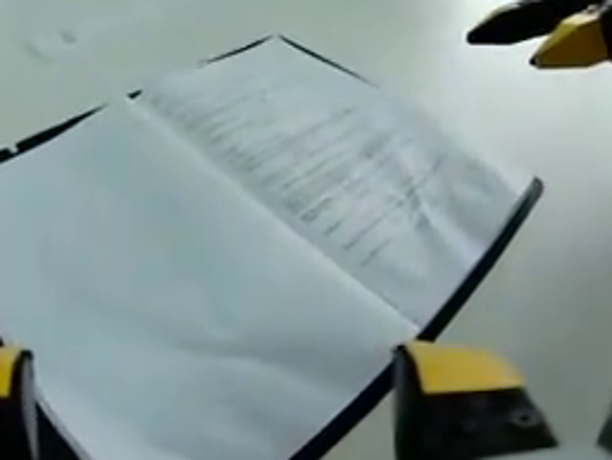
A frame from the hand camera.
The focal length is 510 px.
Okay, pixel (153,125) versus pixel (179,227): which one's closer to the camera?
pixel (179,227)
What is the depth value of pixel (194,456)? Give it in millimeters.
224
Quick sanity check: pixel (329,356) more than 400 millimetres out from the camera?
No
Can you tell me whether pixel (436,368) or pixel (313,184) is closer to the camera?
pixel (436,368)
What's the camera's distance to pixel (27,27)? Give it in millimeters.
484
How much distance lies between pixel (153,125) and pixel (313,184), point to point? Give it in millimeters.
136
